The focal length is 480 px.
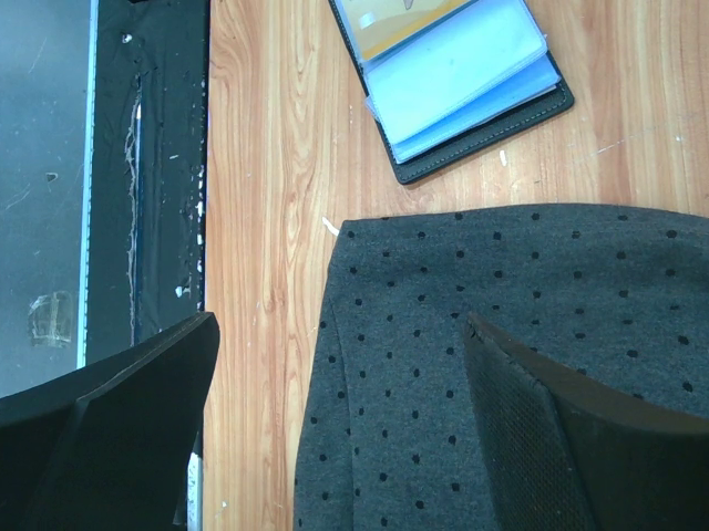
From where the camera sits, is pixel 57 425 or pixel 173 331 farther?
pixel 173 331

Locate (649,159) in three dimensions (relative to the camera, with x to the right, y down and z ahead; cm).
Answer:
(14.8, -5.3, 23.8)

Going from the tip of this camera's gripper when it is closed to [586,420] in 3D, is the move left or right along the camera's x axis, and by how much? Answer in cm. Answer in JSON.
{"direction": "right", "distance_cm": 4.0}

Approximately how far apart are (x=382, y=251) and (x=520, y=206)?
0.257 feet

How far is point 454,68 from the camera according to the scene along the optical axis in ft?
0.853

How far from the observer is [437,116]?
0.264 m

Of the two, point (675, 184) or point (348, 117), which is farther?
point (348, 117)

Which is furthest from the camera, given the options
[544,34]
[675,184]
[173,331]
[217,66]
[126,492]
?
[217,66]

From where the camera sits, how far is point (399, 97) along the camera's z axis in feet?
0.903

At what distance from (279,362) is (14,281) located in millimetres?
291

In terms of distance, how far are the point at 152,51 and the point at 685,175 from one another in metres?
0.383

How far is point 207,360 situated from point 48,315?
1.144 feet

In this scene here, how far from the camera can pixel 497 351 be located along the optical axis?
0.113 m

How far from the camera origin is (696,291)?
0.718 ft

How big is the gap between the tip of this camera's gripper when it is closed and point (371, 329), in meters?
0.135

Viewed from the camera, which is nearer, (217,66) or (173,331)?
(173,331)

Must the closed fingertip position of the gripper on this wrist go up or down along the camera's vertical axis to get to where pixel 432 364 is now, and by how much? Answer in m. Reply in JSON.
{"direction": "down", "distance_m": 0.032}

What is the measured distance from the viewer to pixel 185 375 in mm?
125

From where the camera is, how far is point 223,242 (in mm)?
343

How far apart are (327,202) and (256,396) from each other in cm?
13.9

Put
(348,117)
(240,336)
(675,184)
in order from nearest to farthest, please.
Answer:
1. (675,184)
2. (348,117)
3. (240,336)

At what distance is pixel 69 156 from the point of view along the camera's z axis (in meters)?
0.416

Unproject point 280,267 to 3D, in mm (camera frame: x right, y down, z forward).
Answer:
(-50, 1, 322)

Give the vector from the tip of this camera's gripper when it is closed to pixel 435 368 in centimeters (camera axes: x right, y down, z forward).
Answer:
(4.8, 3.4, 9.4)

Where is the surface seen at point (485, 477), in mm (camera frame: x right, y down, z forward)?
(59, 96, 216)

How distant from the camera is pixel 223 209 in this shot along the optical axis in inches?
13.60

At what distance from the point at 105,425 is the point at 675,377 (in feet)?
0.685
